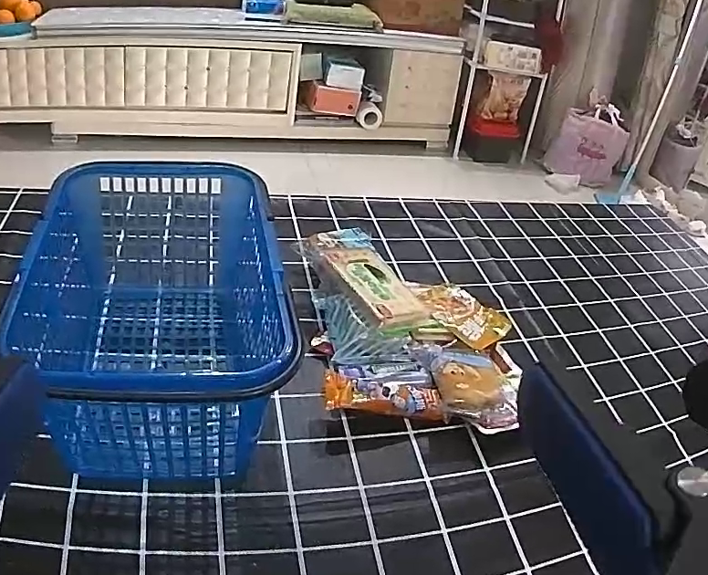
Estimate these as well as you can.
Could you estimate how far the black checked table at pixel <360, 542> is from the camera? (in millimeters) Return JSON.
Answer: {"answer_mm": 360}
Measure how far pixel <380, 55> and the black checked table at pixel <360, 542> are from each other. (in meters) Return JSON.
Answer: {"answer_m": 1.772}
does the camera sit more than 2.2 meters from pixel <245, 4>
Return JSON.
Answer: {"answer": false}
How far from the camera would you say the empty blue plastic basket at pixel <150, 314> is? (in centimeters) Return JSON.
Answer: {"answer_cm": 50.7}
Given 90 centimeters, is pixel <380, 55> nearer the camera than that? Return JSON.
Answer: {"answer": false}
